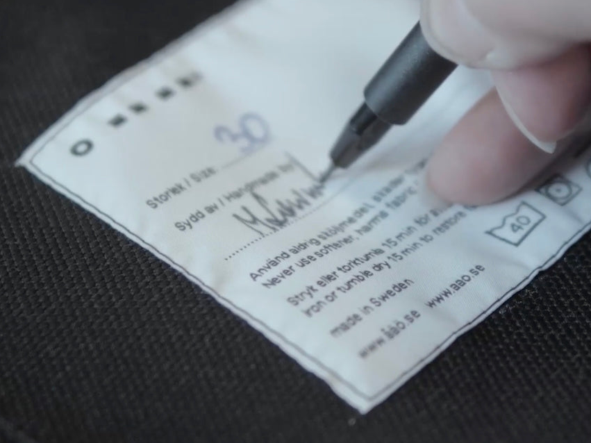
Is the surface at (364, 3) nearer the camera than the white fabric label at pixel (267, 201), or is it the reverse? the white fabric label at pixel (267, 201)
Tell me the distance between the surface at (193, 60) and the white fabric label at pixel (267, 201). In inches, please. 1.6in
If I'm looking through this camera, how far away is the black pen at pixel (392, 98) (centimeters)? 23.4cm
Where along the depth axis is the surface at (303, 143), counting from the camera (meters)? 0.247m
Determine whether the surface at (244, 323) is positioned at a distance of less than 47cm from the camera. yes
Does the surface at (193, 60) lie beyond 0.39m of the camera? no
